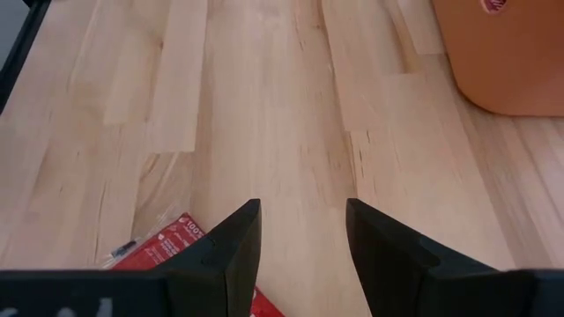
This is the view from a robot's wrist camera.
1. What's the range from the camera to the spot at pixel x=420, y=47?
12.3 inches
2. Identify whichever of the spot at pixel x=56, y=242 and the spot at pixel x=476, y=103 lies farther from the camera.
The spot at pixel x=476, y=103
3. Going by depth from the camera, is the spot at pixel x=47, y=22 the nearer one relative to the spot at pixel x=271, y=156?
No
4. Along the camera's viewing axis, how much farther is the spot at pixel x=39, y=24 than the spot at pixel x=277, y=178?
3.5 inches
